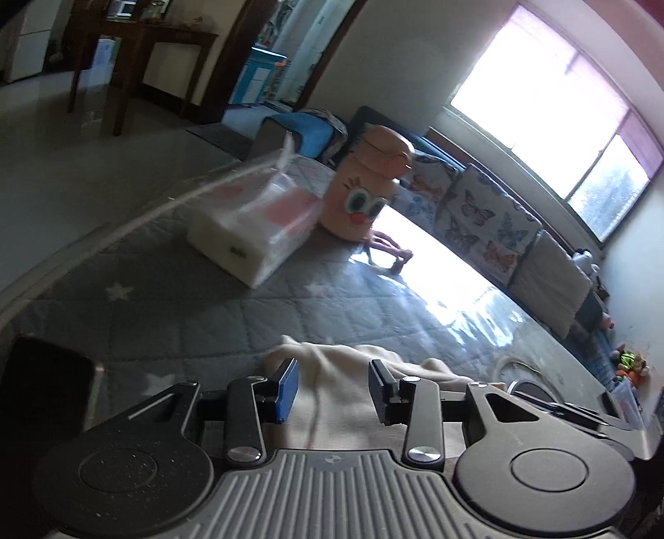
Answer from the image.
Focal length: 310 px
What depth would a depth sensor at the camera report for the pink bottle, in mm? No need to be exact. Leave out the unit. 356
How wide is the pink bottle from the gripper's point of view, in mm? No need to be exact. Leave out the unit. 78
